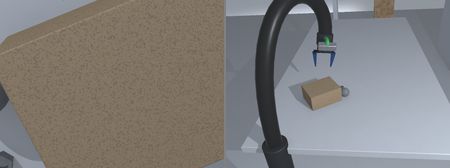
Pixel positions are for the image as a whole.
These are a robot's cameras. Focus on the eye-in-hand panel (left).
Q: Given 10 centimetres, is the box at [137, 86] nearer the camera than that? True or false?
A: false
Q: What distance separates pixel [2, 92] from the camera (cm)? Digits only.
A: 25.1
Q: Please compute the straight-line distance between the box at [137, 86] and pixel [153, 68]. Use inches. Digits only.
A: 0.6
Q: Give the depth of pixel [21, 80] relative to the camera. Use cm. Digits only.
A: 21.3
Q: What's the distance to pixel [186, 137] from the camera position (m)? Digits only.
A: 0.235
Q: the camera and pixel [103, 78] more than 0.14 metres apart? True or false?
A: true
